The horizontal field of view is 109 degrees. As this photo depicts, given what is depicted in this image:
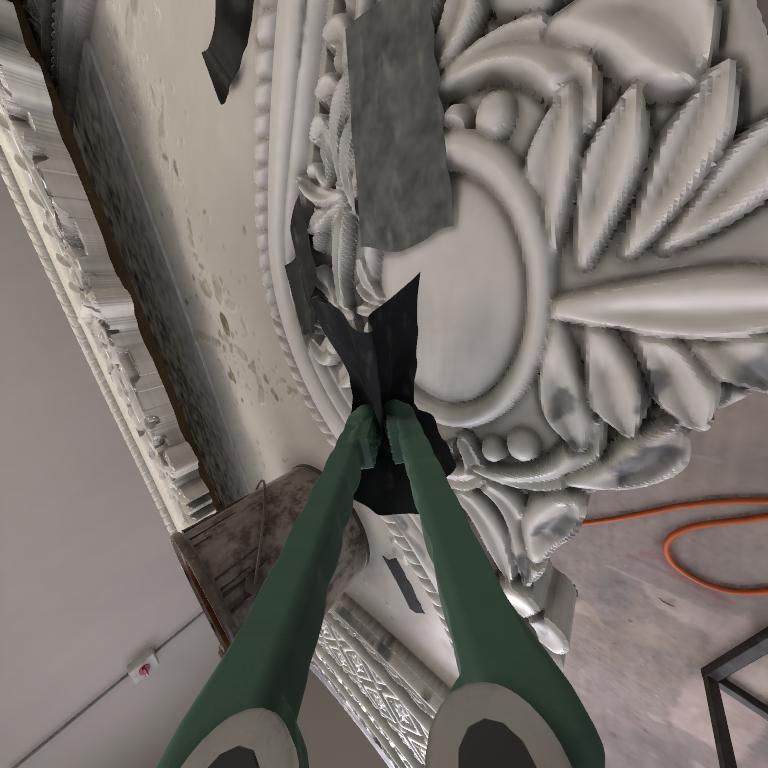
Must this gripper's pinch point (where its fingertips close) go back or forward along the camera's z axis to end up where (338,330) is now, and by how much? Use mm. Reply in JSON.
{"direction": "back", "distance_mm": 35}

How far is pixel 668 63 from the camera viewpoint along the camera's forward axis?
95 millimetres

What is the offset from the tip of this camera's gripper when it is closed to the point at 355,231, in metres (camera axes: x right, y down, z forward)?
(-0.021, -0.143, 0.042)

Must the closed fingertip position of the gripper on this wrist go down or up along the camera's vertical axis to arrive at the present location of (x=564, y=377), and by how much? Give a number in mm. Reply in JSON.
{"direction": "up", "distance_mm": 27}

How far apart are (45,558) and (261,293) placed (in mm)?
2115

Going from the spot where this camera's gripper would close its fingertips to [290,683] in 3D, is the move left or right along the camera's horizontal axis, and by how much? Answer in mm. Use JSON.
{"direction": "left", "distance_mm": 17}

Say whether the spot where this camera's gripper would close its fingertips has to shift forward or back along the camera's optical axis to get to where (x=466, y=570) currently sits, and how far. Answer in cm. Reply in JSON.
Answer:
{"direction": "back", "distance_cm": 11.1}

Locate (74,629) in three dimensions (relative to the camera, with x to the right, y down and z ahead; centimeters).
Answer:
(-165.4, 131.2, 146.6)

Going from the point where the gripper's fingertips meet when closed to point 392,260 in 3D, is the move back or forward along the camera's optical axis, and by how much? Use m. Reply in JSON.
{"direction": "forward", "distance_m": 0.022}

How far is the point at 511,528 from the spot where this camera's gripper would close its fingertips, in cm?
12.6

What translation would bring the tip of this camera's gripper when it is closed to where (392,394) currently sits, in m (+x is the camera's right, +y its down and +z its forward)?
(0.006, -0.017, 0.002)

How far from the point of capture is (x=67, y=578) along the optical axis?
4.731ft

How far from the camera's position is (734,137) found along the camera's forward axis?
0.324 ft

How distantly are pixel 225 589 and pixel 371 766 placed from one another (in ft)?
8.671

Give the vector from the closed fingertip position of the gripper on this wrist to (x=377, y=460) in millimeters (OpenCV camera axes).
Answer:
(-3, 24, 1)

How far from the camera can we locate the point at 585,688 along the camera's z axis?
109.2 cm

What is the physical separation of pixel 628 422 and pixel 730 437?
0.840 meters

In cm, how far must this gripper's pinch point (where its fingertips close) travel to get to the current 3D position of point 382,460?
2.5

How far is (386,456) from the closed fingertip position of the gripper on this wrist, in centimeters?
2.5

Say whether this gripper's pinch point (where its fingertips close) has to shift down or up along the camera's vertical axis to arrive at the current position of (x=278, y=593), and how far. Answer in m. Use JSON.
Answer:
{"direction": "down", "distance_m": 0.024}
